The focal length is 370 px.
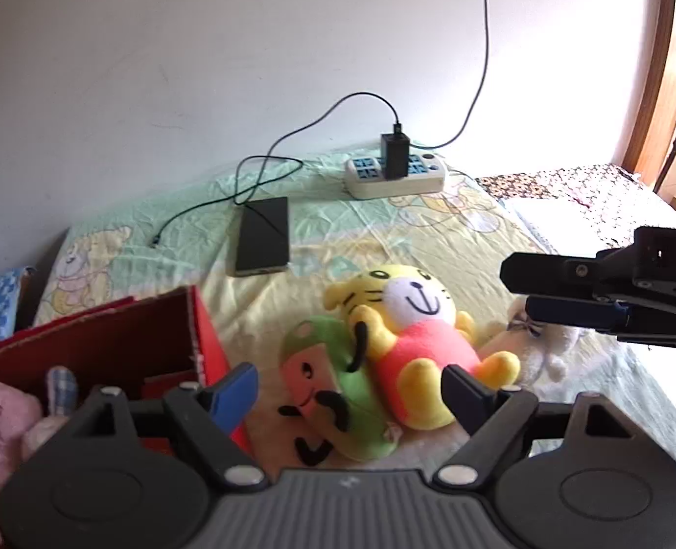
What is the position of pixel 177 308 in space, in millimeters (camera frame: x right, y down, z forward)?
(-126, 26, 265)

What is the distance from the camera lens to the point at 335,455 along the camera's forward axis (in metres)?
0.283

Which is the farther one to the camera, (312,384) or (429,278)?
(429,278)

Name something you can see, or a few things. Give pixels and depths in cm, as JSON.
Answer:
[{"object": "tiger", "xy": [410, 332], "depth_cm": 29.3}, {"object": "red box", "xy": [97, 342], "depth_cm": 25.5}]

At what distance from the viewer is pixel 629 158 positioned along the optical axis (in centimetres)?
98.2

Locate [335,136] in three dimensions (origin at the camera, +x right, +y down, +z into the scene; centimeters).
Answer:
(-0.7, -27.2, 68.6)

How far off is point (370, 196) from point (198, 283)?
0.973 ft

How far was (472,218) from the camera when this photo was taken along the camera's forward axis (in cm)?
53.1

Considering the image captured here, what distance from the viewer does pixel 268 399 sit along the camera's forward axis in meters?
0.329

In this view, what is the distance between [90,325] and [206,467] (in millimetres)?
252

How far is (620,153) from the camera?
3.217ft

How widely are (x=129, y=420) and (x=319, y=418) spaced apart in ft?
0.690

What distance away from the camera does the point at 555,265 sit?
4.69 inches

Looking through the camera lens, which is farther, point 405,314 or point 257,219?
point 257,219

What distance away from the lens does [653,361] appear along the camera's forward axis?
1.044 feet

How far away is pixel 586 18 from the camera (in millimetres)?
609

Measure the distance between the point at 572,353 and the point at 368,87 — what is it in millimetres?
573

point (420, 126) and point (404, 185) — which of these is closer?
point (404, 185)
